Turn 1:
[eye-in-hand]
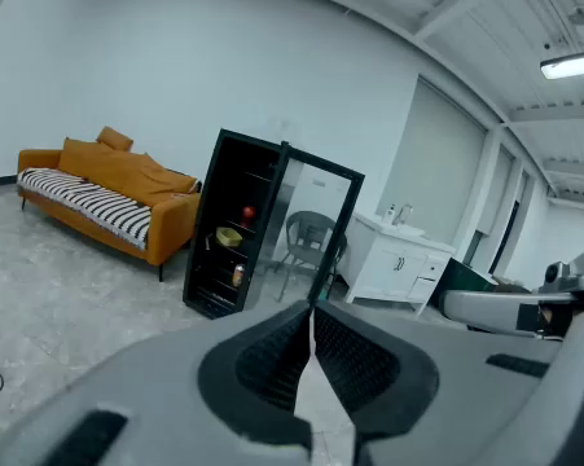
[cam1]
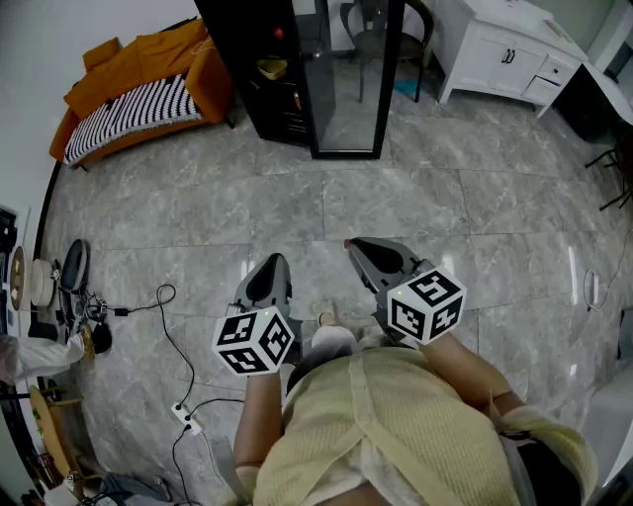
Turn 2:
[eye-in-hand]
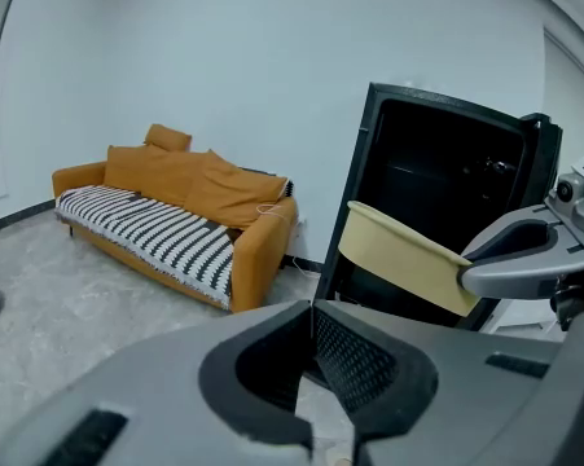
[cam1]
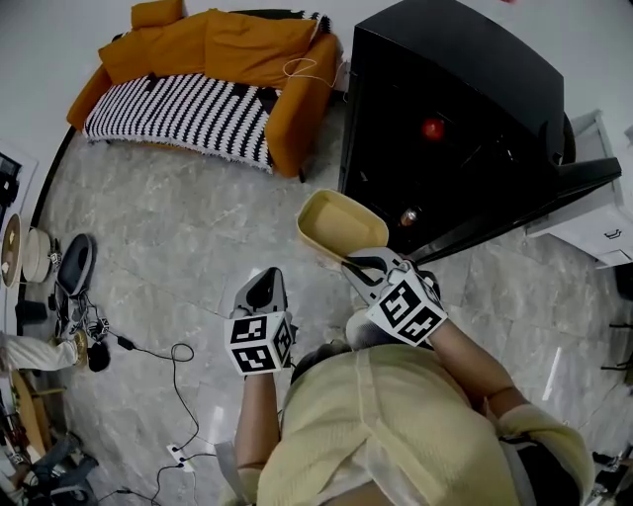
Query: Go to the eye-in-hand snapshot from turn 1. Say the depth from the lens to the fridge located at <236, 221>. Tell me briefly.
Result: Maybe 4.0 ft.
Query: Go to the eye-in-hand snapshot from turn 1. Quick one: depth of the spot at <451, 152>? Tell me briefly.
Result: About 5.9 ft.
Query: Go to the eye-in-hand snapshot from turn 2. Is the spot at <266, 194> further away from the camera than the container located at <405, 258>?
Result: yes
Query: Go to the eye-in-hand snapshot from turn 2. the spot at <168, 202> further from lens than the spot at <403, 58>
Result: yes
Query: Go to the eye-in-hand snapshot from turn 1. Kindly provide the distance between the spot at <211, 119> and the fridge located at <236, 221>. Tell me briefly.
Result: Roughly 3.0 ft.
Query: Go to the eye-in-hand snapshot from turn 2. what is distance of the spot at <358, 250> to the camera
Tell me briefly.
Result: It's 0.6 ft away.
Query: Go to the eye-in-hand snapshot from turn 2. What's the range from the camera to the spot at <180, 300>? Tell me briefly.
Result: Looks like 3.3 ft.
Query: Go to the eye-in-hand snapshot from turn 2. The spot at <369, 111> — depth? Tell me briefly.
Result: Roughly 1.1 ft from the viewpoint.
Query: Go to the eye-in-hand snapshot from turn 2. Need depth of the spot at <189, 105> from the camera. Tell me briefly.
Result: About 3.6 ft.
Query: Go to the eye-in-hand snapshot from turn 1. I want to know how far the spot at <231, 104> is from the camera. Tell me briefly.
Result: That's 4.4 ft.
